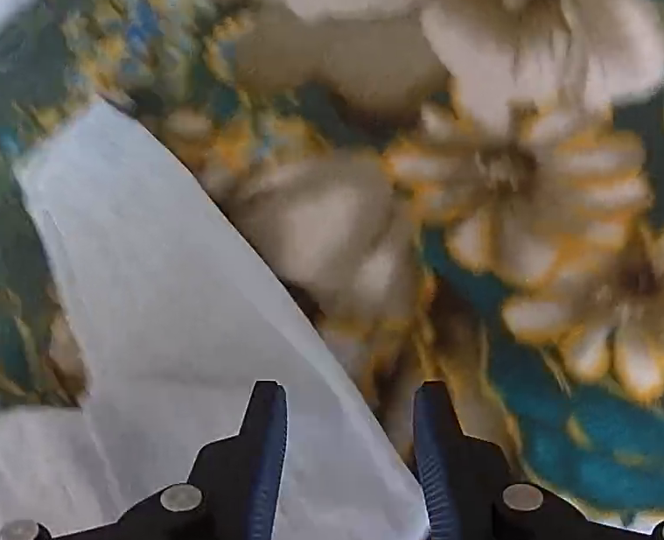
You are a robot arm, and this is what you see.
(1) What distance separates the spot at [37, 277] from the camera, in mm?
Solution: 265 mm
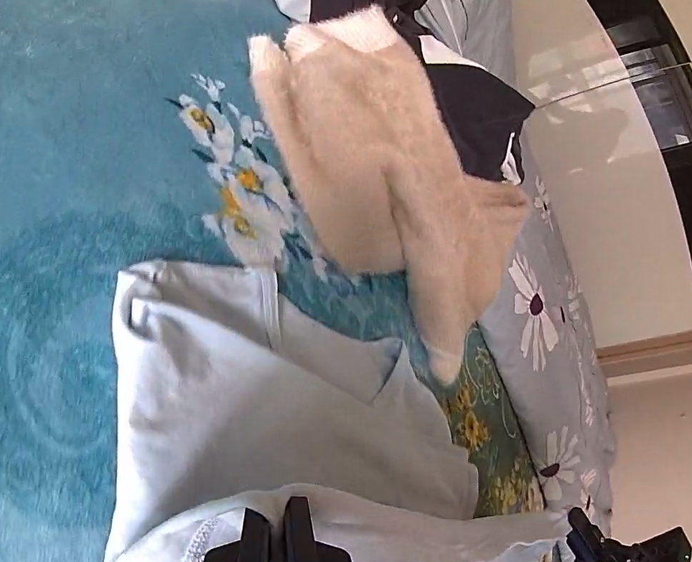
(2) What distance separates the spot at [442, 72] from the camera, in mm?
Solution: 501 mm
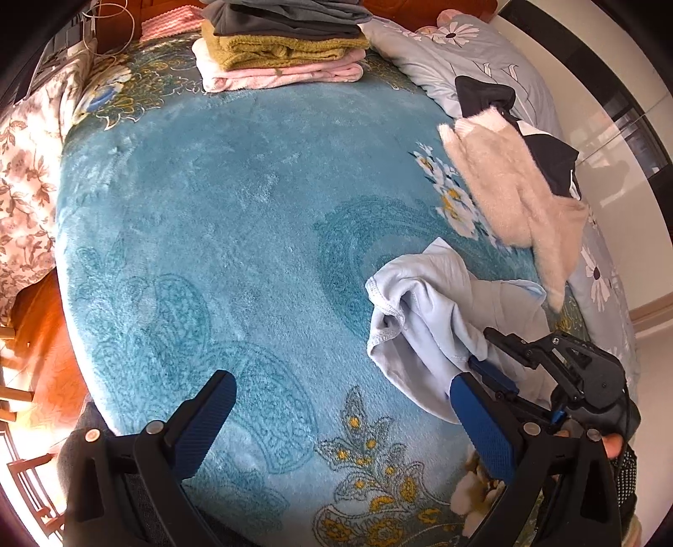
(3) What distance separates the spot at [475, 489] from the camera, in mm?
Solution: 199 mm
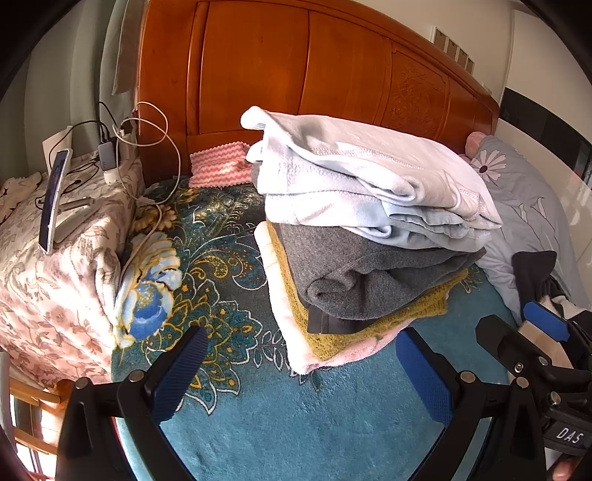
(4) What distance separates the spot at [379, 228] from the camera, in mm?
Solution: 117 mm
